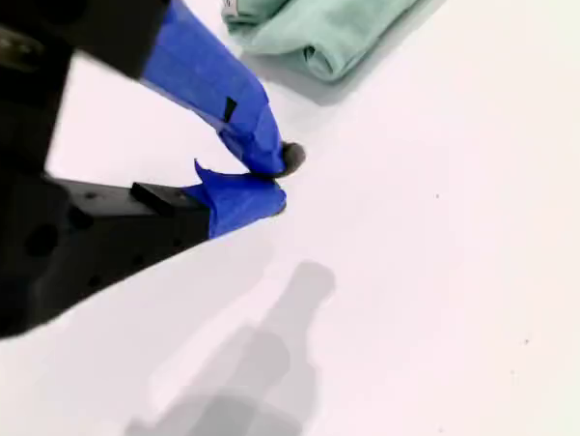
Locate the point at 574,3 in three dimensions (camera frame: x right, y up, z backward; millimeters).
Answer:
(141, 106, -185)

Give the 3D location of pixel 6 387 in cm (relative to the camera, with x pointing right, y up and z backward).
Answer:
(-13.9, -8.3, -18.7)

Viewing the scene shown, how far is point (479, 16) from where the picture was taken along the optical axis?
0.661 ft

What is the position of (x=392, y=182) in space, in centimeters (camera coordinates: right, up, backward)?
(4.8, 1.7, -17.7)

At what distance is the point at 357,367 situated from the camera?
0.141 m

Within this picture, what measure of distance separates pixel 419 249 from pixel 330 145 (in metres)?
0.073

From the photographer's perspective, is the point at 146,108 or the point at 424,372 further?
the point at 146,108

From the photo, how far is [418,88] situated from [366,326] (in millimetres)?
124

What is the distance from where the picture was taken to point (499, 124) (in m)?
0.170

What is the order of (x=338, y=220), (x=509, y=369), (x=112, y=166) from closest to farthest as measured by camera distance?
(x=509, y=369) → (x=338, y=220) → (x=112, y=166)

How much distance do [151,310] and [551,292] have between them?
16.8cm

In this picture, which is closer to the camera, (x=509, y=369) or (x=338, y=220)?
(x=509, y=369)

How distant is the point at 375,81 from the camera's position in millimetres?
205

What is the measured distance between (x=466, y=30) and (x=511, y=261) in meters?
0.131

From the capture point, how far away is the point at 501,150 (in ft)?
0.540

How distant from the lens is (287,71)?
232 mm

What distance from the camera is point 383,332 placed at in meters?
0.145

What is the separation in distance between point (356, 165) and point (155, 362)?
129mm

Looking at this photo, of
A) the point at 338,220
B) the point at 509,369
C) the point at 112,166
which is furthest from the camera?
the point at 112,166

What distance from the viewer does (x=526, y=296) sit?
0.134 metres

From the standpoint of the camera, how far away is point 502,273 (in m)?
0.141

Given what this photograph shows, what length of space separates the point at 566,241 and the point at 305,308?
0.104 metres

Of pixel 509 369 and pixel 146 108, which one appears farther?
pixel 146 108
